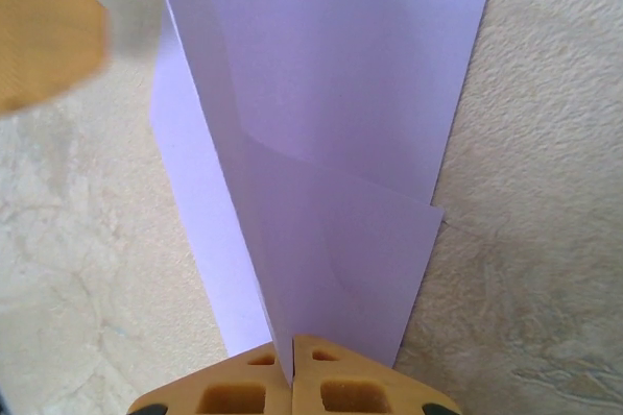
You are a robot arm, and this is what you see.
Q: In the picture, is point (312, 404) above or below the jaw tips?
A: Below.
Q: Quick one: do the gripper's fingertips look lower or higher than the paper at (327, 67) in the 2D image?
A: Lower.
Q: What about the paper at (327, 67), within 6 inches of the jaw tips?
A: Yes.
